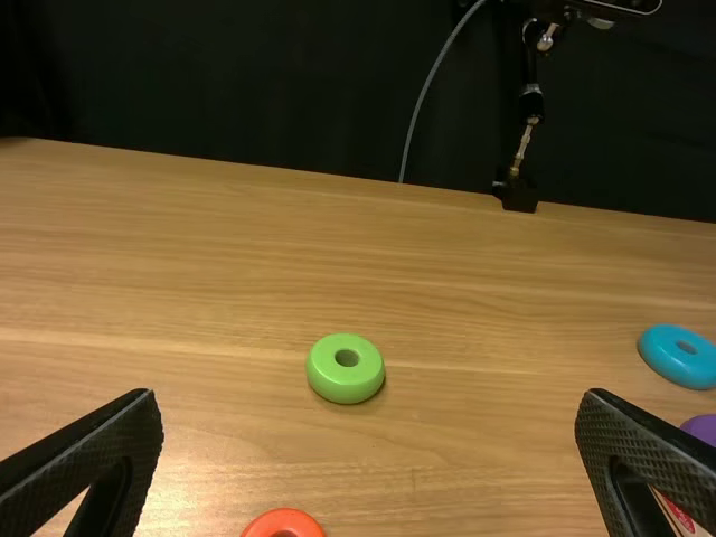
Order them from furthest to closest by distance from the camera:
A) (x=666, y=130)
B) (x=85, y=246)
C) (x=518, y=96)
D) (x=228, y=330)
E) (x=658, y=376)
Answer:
1. (x=666, y=130)
2. (x=518, y=96)
3. (x=85, y=246)
4. (x=658, y=376)
5. (x=228, y=330)

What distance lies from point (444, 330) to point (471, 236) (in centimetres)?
18.4

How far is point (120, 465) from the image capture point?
0.07m

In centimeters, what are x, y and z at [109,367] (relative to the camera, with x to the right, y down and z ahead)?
(-16.2, 6.5, 27.8)

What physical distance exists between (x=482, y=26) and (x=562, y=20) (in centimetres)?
15.6

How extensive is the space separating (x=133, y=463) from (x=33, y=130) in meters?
0.69

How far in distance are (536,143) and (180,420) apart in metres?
0.64

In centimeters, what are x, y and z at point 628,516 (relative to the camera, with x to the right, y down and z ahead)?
(4.1, 3.8, 6.7)

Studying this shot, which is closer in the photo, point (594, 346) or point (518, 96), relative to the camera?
point (594, 346)

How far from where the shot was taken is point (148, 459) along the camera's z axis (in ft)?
0.25

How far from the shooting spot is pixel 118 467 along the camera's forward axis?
68 millimetres

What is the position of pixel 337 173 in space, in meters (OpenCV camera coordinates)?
(-0.037, -0.140, 0.665)

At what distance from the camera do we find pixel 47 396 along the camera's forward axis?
254mm

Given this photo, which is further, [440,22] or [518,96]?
[518,96]

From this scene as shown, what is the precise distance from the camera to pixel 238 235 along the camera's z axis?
436mm

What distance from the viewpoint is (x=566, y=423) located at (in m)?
0.30

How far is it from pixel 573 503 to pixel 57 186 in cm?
54.5

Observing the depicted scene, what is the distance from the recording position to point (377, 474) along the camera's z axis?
245mm

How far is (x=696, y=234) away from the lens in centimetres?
62.8

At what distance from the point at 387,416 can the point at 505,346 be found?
0.13 metres

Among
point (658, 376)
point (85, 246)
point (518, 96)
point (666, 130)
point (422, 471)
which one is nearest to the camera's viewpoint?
point (422, 471)

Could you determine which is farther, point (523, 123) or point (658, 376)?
point (523, 123)

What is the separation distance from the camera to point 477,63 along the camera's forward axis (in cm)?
60.1
